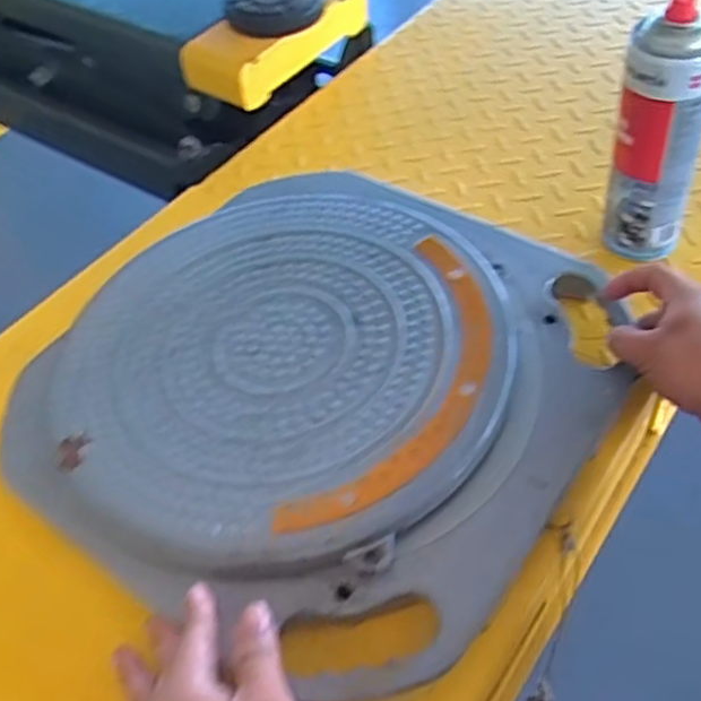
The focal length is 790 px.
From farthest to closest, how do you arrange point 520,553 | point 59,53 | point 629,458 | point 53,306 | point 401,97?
point 59,53, point 401,97, point 53,306, point 629,458, point 520,553

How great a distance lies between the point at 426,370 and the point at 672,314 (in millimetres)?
171

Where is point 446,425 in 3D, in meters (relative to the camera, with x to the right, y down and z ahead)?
(0.063, 0.049, 0.523)

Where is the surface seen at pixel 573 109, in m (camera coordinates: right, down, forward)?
(0.234, -0.253, 0.806)

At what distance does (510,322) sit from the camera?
23.00 inches

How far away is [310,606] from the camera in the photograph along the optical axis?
0.483 m

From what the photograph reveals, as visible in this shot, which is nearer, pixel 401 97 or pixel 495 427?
pixel 495 427

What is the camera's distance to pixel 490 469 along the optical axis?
51.1cm

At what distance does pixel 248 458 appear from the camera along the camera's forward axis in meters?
0.523

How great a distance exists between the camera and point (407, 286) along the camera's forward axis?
23.62 inches

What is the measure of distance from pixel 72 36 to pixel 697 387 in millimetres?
849

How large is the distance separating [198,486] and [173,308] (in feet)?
0.535

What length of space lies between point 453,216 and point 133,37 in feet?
1.604

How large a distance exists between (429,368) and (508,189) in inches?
10.64

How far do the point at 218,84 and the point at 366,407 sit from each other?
47.6cm

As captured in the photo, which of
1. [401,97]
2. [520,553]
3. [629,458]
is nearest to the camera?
[520,553]

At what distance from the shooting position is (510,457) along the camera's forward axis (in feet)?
1.692

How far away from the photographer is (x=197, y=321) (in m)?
0.606

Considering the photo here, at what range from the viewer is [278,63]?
0.840 meters

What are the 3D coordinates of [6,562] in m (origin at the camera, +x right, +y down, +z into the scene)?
(-0.227, 0.139, 0.543)

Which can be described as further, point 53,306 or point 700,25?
point 53,306

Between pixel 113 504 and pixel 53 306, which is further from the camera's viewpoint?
pixel 53 306

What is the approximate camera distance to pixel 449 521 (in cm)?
49.6
